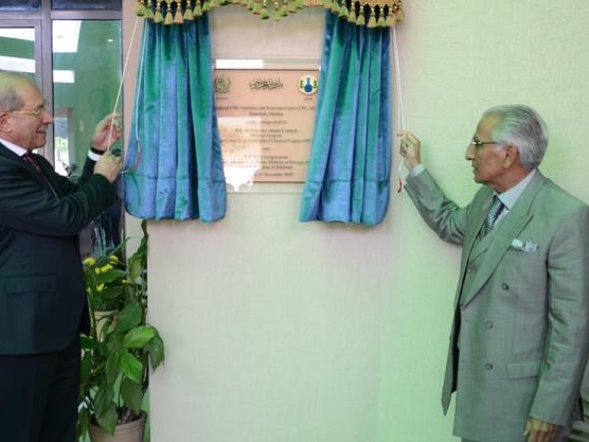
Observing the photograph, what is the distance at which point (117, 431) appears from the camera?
2.26 m

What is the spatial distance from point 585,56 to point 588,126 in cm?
22

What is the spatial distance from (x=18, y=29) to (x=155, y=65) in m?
3.21

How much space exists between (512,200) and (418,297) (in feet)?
1.92

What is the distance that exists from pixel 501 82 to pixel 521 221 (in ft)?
1.91

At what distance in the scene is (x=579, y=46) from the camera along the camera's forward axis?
5.77 feet

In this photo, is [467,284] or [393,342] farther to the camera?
[393,342]

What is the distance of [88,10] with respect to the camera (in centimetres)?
437

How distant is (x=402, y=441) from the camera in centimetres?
209

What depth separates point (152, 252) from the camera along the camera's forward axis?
2.04m

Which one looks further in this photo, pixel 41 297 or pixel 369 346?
pixel 369 346

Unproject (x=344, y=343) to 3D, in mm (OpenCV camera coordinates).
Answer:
(189, 461, 2083)

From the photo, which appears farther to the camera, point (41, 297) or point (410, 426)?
point (410, 426)

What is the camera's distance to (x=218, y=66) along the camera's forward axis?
6.35 feet

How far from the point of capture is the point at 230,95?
6.37ft

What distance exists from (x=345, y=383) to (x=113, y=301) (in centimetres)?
110

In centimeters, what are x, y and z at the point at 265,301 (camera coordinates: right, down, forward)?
(-11, 30, 206)

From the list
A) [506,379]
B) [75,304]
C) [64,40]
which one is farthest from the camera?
[64,40]

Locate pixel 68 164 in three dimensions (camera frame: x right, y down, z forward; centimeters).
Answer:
(-186, -46, 453)

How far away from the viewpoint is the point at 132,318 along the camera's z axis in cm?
215

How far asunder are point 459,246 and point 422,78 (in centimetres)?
59

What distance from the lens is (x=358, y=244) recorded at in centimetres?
204

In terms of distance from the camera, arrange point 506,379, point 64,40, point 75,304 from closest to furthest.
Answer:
point 506,379 < point 75,304 < point 64,40
